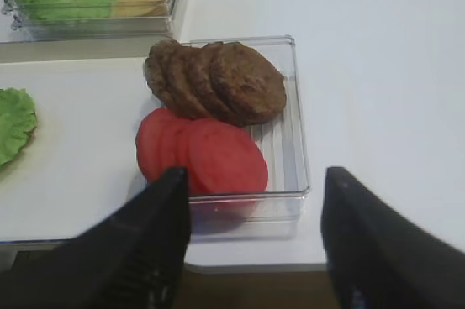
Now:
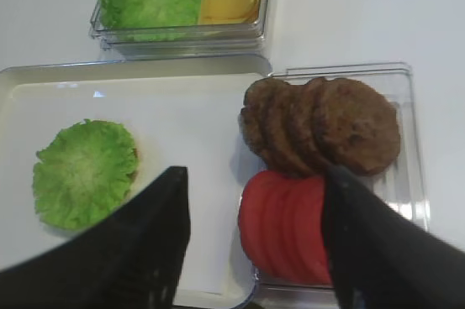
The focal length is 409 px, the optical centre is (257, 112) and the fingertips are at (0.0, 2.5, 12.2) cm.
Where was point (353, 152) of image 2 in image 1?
[244, 96]
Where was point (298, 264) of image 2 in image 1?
[191, 178]
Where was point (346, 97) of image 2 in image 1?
[241, 56]
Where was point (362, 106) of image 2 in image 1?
[254, 66]
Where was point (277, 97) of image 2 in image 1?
[179, 51]
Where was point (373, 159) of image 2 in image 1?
[262, 105]
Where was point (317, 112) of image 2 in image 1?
[214, 62]
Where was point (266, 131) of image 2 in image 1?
[168, 74]
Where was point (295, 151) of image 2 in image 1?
[194, 93]
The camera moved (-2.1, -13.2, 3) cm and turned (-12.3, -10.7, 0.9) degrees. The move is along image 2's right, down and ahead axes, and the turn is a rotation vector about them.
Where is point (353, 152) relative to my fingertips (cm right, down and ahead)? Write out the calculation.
Match in image 1: (244, 96)
Lens distortion: small
Corrected for the turn = (244, 96) rotated by (12.3, 10.7, -0.9) degrees = (321, 5)
Shift in y = 5 - 152 = -147 px
Pixels from centre = 5 - 112 = -107 px
Depth = (focal length * move down - pixels from centre * move ahead) / shift = (409 * (-13.2) - (-107) * 3) / (-147) = (-5398.8 - (-321)) / (-147) = -5077.8 / (-147) = 34.5 cm
Right of the camera = (x - centre x) * depth / focal length = (353 - 257) * 34.5 / 409 = 8.1 cm
Down from the camera = (y - centre y) * depth / focal length = (152 - 112) * 34.5 / 409 = 3.4 cm
From the fingertips = (right, down, depth) - fingertips = (8.1, 3.4, 34.5) - (0.0, 2.5, 12.2) = (8.1, 0.9, 22.3) cm
Between the fingers? no
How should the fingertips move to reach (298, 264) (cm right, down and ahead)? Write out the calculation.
Match in image 1: (191, 178)
Lens distortion: small
Corrected for the turn = (191, 178) rotated by (12.3, 10.7, -0.9) degrees = (269, 90)
Shift in y = 90 - 264 = -174 px
Pixels from centre = 90 - 112 = -22 px
Depth = (focal length * move down - pixels from centre * move ahead) / shift = (409 * (-13.2) - (-22) * 3) / (-174) = (-5398.8 - (-66)) / (-174) = -5332.8 / (-174) = 30.6 cm
Right of the camera = (x - centre x) * depth / focal length = (298 - 257) * 30.6 / 409 = 3.1 cm
Down from the camera = (y - centre y) * depth / focal length = (264 - 112) * 30.6 / 409 = 11.4 cm
From the fingertips = (right, down, depth) - fingertips = (3.1, 11.4, 30.6) - (0.0, 2.5, 12.2) = (3.1, 8.9, 18.4) cm
Between the fingers? no
